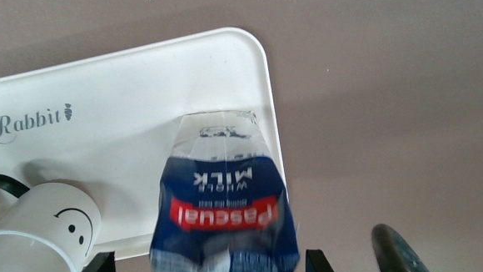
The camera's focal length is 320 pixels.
Question: Please give the horizontal and the vertical move that line up the jaws with the cup at x=22, y=258. In inches, please. Answer in JSON. Positive means right and up.
Answer: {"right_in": -7.3, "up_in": -2.7}

Question: How much left-right adjustment before the fingers are lined up with the tray at x=90, y=123 in inches? Answer in JSON. Use signs: + is right.
Answer: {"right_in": -4.9}

Question: How far in front of the end effector tip, along its axis, is the tray at x=90, y=123 in inches? Answer in JSON.
Answer: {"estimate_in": 6.2}

Question: how much further does the gripper need to advance to be level with the cup at x=22, y=258
In inches, please. Answer in JSON.
Answer: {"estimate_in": 5.2}

